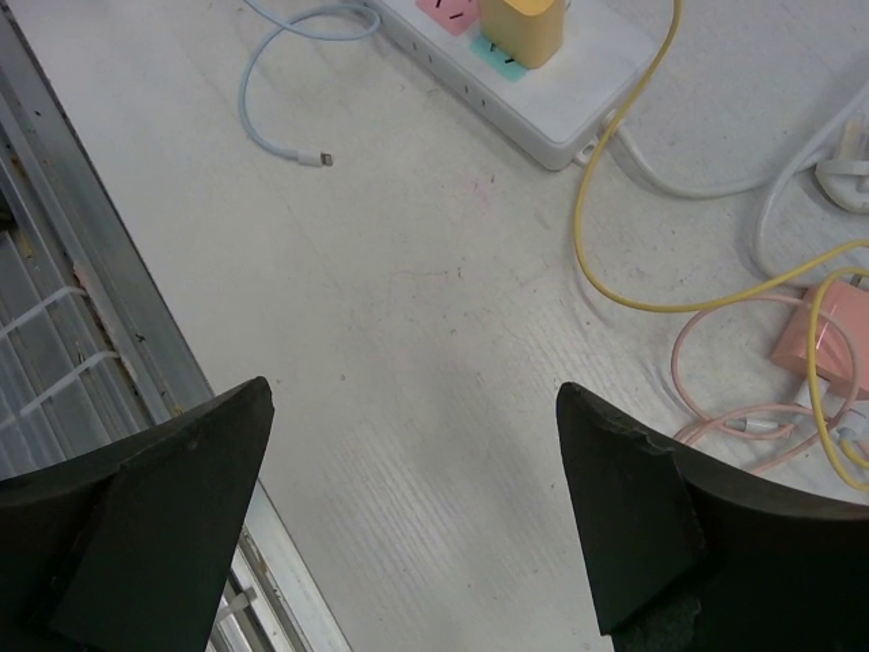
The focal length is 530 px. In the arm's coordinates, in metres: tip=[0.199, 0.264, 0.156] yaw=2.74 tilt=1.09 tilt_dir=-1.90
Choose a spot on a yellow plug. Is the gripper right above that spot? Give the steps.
Yellow plug: at (526, 27)
Where the gripper would land: (456, 416)
Error right in the picture ~ 0.039 m
Error up in the picture ~ 0.175 m
Picture right, in the arm's axes = (cos(yaw), sin(yaw)) = (cos(2.74), sin(2.74)) = (-0.920, 0.391)
Picture up, in the arm's axes = (-sin(yaw), cos(yaw)) = (-0.391, -0.920)
Move = error right * picture right + error up * picture up = 0.039 * (-0.920, 0.391) + 0.175 * (-0.391, -0.920) = (-0.104, -0.146) m
New position = tip + move = (0.199, 0.264) + (-0.104, -0.146) = (0.095, 0.118) m
Distance to move = sqrt((-0.104)**2 + (-0.146)**2) = 0.179 m
Lined up (within 0.02 m)? 0.179 >= 0.02, so no
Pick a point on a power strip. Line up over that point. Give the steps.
Power strip: at (550, 109)
Where the gripper would land: (456, 416)
Error right in the picture ~ 0.051 m
Error up in the picture ~ 0.154 m
Picture right, in the arm's axes = (cos(yaw), sin(yaw)) = (cos(2.74), sin(2.74)) = (-0.920, 0.391)
Picture up, in the arm's axes = (-sin(yaw), cos(yaw)) = (-0.391, -0.920)
Move = error right * picture right + error up * picture up = 0.051 * (-0.920, 0.391) + 0.154 * (-0.391, -0.920) = (-0.107, -0.122) m
New position = tip + move = (0.199, 0.264) + (-0.107, -0.122) = (0.092, 0.142) m
Distance to move = sqrt((-0.107)**2 + (-0.122)**2) = 0.162 m
Lined up before moving (within 0.02 m)? 0.162 >= 0.02, so no
